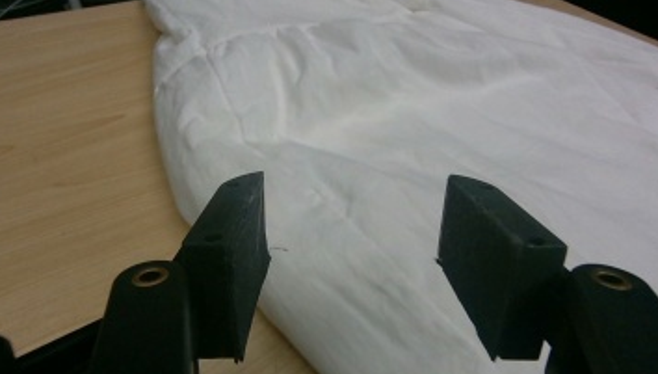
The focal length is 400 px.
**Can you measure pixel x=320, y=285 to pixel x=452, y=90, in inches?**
Approx. 8.7 inches.

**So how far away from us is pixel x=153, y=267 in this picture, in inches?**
Approx. 2.8 inches.

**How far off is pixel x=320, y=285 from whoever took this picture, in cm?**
Approx. 18.6 centimeters.

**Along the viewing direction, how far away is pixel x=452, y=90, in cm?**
Approx. 33.6 centimeters.

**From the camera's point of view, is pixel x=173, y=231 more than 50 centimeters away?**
No.

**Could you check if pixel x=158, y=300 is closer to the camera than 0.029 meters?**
No.

